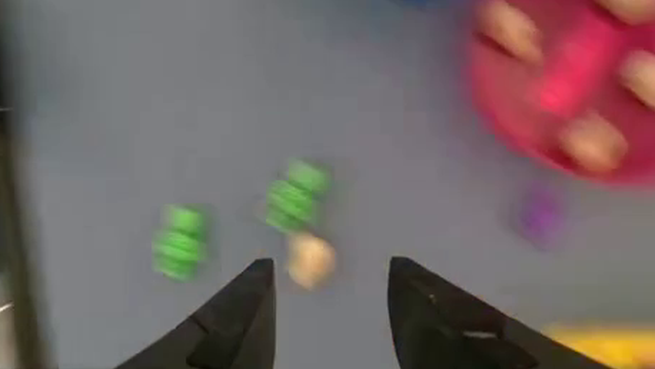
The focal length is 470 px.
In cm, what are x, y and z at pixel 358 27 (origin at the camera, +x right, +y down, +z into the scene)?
(1.4, -7.5, 22.9)

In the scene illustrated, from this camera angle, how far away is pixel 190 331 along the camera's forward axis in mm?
67

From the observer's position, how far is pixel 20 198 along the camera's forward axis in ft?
0.734

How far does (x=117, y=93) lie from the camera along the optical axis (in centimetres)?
22.6

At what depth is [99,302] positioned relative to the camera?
227mm

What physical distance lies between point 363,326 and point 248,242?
0.071 m

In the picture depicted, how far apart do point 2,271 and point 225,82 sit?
152 mm

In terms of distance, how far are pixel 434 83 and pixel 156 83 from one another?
5.35 inches

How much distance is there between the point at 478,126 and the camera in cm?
23.1

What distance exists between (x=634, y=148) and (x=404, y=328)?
0.602 feet

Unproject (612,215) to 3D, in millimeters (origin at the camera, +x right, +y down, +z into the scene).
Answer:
(136, 15, 232)

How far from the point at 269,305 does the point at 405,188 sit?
0.510 feet

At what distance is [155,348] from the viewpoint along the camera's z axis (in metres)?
0.062

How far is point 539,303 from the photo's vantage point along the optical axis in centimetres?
23.2

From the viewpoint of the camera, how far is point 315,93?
0.229 m

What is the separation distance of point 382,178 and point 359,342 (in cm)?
8.3

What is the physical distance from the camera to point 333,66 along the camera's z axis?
22.9 cm

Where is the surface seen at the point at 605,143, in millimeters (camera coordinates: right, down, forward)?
(124, -18, 220)
